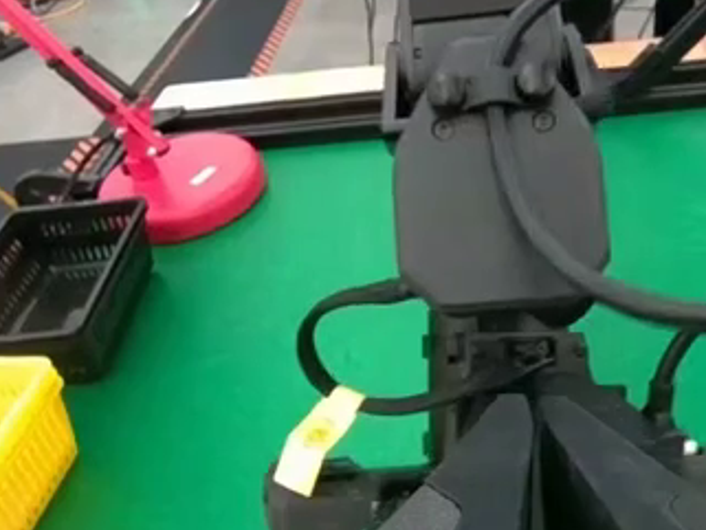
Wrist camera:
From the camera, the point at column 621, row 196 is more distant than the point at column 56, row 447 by thirteen centimetres.
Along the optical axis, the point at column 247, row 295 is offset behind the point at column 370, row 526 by thirty-two centimetres.
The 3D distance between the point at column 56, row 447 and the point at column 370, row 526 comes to twenty-seven centimetres.
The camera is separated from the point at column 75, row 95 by three hundred twenty-four centimetres.
